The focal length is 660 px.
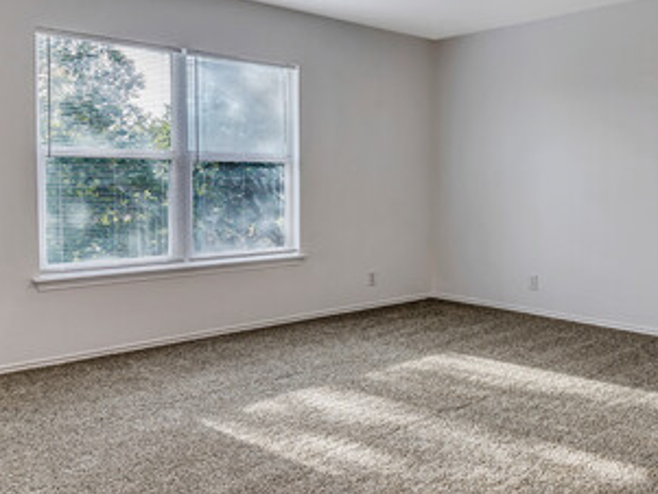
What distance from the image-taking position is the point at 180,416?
3.53 metres

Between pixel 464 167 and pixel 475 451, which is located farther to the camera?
pixel 464 167

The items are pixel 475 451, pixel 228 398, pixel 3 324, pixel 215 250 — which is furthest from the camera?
pixel 215 250

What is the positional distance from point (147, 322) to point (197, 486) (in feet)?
7.66

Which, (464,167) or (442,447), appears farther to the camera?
(464,167)

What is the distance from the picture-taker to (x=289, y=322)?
5545 millimetres

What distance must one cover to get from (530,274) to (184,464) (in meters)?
3.55

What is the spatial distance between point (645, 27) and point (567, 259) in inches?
75.4

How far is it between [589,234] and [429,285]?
187 cm

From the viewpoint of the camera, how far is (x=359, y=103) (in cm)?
584

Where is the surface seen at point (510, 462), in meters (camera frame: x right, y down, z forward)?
(0.76, 0.89, 2.72)

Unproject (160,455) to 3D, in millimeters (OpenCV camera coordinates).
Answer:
(-677, 872, 3053)

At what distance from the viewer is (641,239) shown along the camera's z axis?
15.3 feet

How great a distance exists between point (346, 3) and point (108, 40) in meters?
1.68

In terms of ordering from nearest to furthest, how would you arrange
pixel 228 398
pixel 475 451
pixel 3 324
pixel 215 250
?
1. pixel 475 451
2. pixel 228 398
3. pixel 3 324
4. pixel 215 250

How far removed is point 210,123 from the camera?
202 inches

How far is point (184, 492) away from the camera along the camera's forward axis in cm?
268

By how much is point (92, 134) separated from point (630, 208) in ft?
12.5

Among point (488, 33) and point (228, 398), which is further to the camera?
point (488, 33)

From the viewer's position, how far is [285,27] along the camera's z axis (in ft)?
17.6

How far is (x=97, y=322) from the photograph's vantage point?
4722 mm

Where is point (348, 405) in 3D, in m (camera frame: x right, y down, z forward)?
(0.12, 0.82, 3.54)

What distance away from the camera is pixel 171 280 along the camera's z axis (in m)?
4.97
